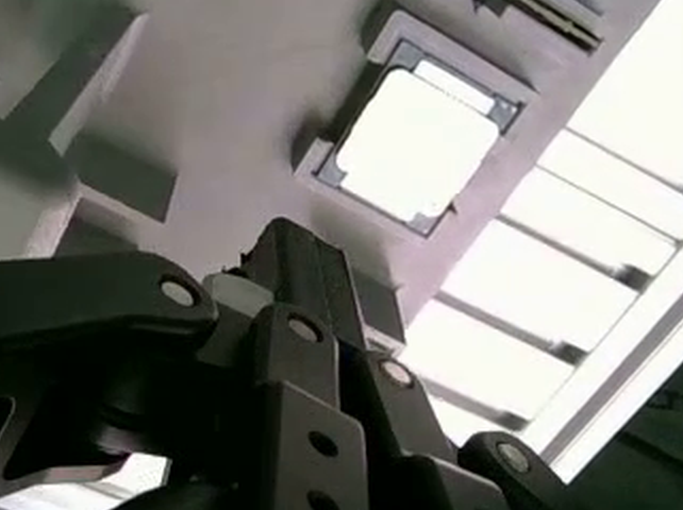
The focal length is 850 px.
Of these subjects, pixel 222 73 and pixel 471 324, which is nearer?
pixel 222 73

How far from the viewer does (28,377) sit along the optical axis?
0.093 meters

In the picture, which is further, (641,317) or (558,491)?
(641,317)

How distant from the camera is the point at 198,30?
0.281 m

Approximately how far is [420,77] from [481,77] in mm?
20

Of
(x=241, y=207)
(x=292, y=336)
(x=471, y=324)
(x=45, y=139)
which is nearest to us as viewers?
(x=292, y=336)

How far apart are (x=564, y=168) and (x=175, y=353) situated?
24.0 centimetres

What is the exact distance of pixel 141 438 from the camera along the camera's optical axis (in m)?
0.106

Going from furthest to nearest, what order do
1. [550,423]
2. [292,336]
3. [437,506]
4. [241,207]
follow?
[550,423] > [241,207] > [292,336] > [437,506]

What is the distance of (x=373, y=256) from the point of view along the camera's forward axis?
1.066ft

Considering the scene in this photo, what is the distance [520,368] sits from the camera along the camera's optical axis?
1.182 ft

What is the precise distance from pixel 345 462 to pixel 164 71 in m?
0.221

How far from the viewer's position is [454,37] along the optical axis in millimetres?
288

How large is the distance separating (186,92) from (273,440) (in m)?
0.220

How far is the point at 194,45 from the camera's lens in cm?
28.3

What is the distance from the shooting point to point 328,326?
126 millimetres

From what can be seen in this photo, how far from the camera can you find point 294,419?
9.3 centimetres

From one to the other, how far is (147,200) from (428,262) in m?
0.111

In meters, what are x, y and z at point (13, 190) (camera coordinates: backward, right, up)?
(-0.155, -0.062, 0.012)

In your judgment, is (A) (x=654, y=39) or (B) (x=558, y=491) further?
(A) (x=654, y=39)

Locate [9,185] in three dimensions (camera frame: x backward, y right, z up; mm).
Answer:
(-154, -62, 13)

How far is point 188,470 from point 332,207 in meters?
0.213

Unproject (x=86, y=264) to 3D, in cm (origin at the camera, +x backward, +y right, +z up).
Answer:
(-10.7, -3.3, -0.1)
